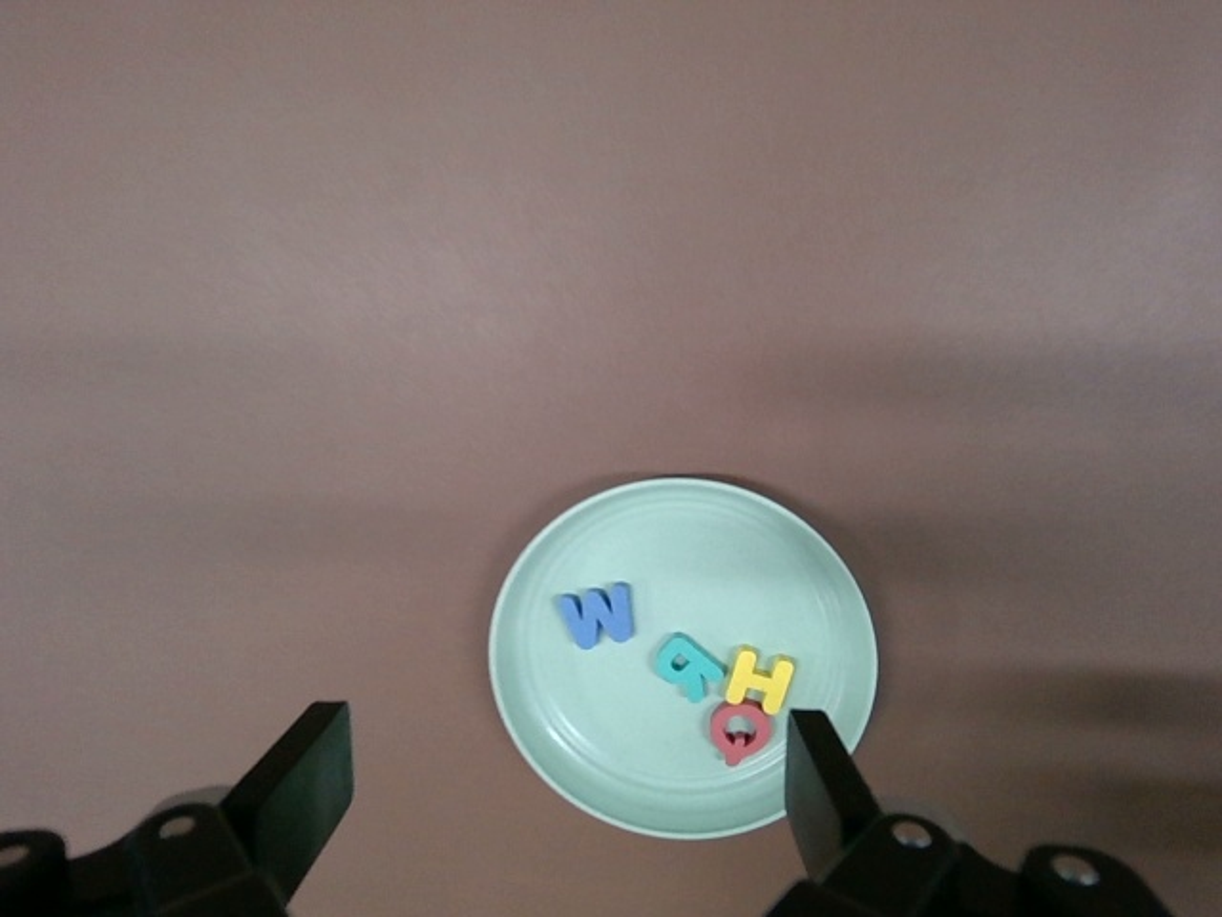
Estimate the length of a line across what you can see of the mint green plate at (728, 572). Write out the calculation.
Real size ≈ 19.8 cm
Edge pixels: (546, 782), (812, 530)
Apparent size = √((812 − 546)² + (782 − 530)²) = 366 px
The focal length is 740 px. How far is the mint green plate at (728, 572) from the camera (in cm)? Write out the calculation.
Depth = focal length × real size / apparent size = 740 × 19.8 / 366 = 40.0 cm
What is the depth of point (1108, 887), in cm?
9.2
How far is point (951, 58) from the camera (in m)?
0.342
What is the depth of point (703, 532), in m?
0.390
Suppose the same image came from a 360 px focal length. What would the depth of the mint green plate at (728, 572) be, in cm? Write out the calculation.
Depth = focal length × real size / apparent size = 360 × 19.8 / 366 = 19.5 cm
